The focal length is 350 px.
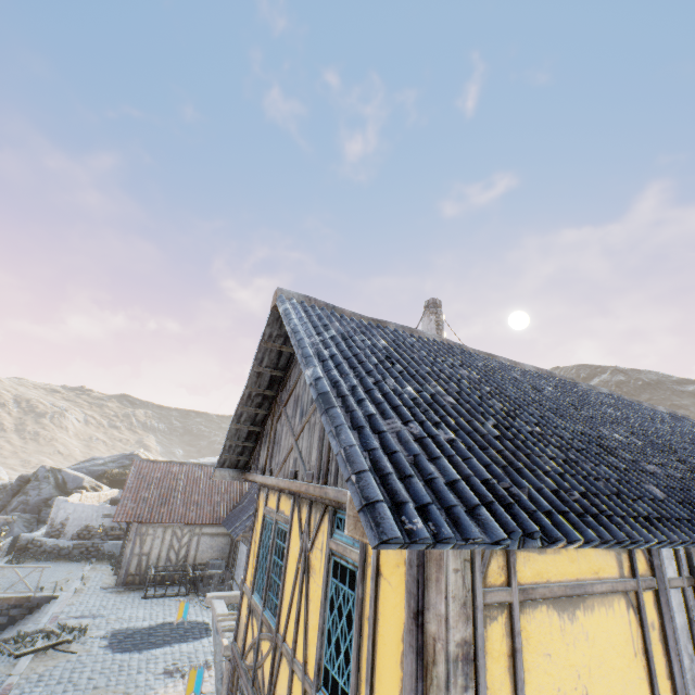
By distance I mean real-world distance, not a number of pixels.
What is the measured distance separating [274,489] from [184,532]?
54.1 feet

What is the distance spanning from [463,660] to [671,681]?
2683mm

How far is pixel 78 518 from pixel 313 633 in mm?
25858

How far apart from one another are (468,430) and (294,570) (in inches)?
130

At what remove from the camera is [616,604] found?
3.30 meters

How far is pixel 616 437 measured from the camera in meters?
5.25

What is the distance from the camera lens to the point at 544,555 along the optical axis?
10.0 feet

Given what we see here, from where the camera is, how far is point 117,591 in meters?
16.6

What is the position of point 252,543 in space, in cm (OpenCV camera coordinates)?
(-190, 392, 694)

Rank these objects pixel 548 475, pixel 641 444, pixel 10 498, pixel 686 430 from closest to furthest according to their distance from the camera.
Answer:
pixel 548 475
pixel 641 444
pixel 686 430
pixel 10 498

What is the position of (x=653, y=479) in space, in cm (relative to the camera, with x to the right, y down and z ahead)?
(363, 156, 412)

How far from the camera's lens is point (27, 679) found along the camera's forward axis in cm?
983

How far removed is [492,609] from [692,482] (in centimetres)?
388

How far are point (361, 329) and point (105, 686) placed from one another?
12.8m

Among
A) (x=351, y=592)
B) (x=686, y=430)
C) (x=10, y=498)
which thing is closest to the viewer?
(x=351, y=592)

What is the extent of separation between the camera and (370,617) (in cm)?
308

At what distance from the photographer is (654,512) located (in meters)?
3.21

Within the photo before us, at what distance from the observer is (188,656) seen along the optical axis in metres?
11.7

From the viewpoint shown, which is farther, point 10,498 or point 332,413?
point 10,498

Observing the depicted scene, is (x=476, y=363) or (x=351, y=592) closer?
(x=351, y=592)

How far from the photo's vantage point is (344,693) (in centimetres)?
322

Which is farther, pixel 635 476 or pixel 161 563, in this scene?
pixel 161 563

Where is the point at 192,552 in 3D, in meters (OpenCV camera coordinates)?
(-8.41, 11.13, 18.89)
